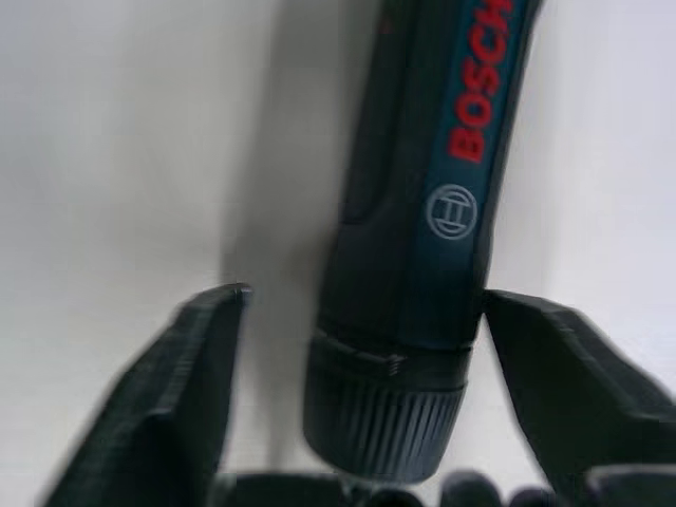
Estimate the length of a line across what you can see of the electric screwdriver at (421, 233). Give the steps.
Real size: about 3.5 cm
Endpoints: (341, 218), (490, 246)
Size in pixels = sqrt((490 - 341)^2 + (246 - 218)^2) = 152 px
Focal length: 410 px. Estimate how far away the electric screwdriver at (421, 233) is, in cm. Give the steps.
Depth = focal length * real size / size in pixels = 410 * 3.5 / 152 = 9.4 cm
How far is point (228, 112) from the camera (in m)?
0.101
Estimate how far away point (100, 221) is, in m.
0.097
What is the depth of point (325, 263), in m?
0.109
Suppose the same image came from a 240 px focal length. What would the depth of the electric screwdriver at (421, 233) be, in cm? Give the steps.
Depth = focal length * real size / size in pixels = 240 * 3.5 / 152 = 5.5 cm
